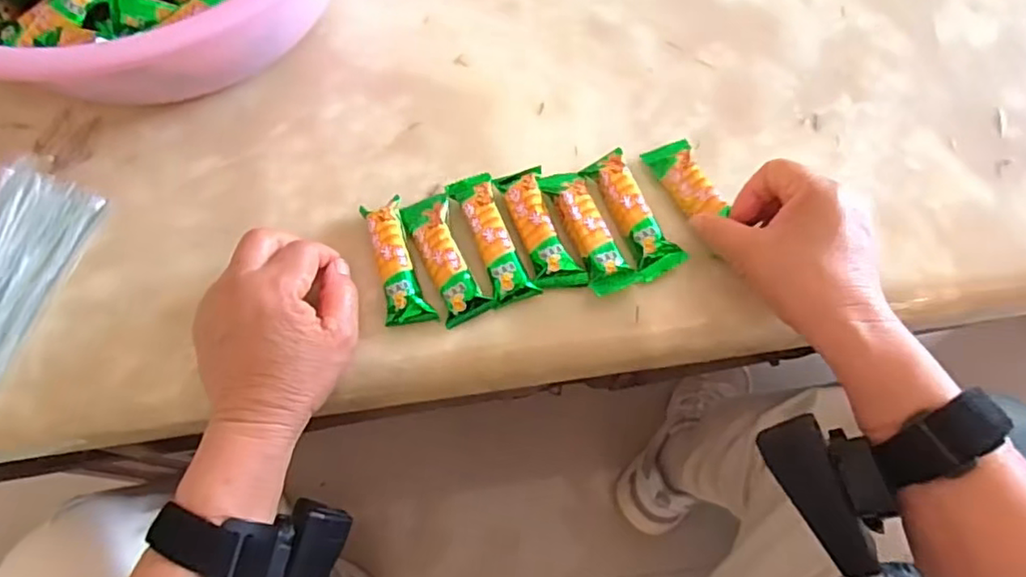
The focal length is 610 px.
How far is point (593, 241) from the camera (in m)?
0.382
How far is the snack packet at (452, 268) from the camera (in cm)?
38.7
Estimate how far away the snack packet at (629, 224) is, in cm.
39.6
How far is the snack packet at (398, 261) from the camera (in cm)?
38.5
